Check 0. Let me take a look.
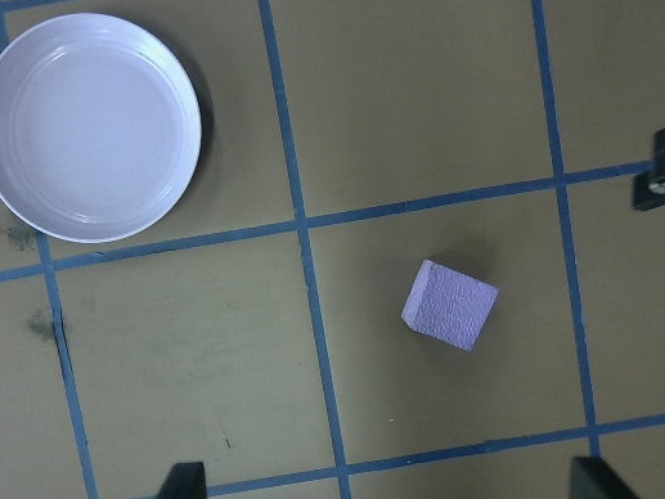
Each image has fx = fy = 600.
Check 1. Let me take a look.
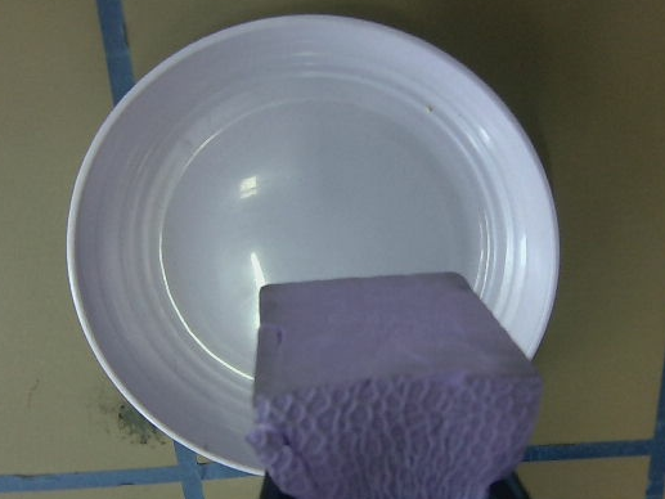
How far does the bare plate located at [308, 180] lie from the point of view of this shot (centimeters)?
about 25.3 cm
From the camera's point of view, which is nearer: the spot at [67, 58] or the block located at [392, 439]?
the block located at [392, 439]
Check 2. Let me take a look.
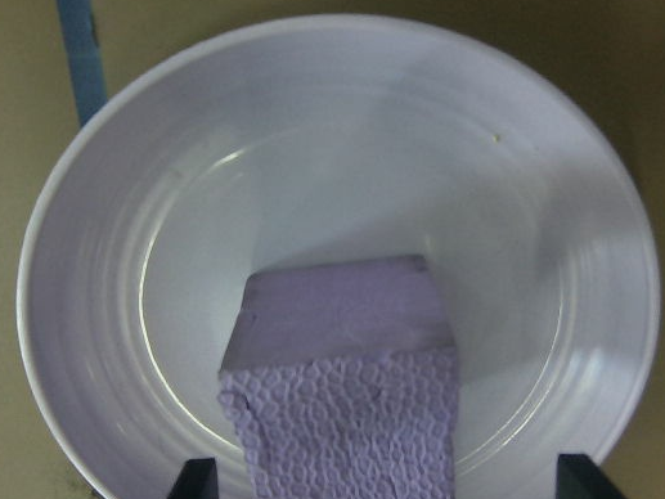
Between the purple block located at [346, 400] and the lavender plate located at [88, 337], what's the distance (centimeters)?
about 9.9 cm
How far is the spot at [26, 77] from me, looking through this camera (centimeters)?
about 18.2 cm
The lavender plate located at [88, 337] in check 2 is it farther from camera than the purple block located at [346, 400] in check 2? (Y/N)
Y
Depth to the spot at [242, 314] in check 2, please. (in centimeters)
about 17.3 cm
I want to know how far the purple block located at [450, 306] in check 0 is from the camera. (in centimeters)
about 49.1 cm
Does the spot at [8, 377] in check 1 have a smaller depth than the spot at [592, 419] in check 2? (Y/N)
N
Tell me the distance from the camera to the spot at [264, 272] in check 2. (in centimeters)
about 20.1 cm
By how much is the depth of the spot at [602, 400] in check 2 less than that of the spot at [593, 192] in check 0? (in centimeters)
34.2 cm
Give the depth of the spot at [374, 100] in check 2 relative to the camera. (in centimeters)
about 17.8 cm
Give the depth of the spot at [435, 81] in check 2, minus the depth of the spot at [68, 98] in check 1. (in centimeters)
-7.8 cm
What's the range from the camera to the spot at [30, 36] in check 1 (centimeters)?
about 24.0 cm
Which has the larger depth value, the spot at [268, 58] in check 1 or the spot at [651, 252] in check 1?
the spot at [651, 252] in check 1
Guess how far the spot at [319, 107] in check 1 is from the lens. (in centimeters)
about 24.3 cm
